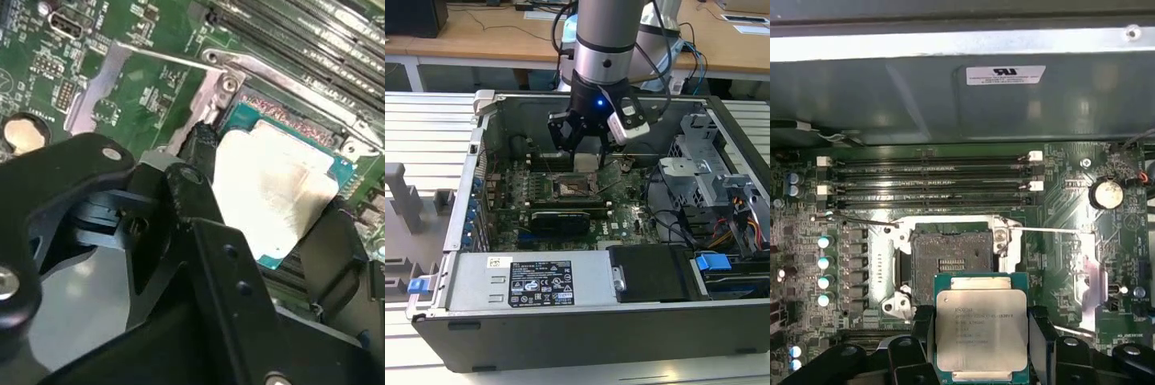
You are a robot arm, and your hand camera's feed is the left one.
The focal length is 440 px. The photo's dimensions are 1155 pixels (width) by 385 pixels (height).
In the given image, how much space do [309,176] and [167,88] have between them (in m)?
0.102

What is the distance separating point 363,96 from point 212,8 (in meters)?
0.082

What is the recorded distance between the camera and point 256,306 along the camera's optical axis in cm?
7.4

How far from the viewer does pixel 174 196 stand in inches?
3.98

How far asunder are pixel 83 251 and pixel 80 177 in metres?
0.020

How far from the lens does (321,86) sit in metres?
0.204

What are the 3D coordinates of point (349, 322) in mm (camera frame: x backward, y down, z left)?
(-104, 32, -39)

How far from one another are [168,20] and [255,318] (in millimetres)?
161

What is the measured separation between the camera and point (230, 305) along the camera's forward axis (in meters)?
0.072

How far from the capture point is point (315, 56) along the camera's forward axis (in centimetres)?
19.6

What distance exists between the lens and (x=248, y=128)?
134mm

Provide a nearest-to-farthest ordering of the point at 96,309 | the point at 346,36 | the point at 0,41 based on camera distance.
the point at 346,36 → the point at 0,41 → the point at 96,309

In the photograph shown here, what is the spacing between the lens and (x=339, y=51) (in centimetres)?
19.3

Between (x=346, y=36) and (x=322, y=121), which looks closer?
(x=346, y=36)

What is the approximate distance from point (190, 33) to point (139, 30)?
23 millimetres

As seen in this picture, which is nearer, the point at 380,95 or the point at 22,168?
the point at 22,168

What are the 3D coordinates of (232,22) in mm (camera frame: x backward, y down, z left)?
(-192, -75, -18)

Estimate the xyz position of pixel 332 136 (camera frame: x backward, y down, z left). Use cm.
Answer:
(-21.4, -2.8, -7.1)

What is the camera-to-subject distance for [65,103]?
22.4cm

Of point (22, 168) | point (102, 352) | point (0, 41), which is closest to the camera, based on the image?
point (102, 352)

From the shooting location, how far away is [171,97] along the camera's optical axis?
0.217 m

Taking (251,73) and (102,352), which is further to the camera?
(251,73)
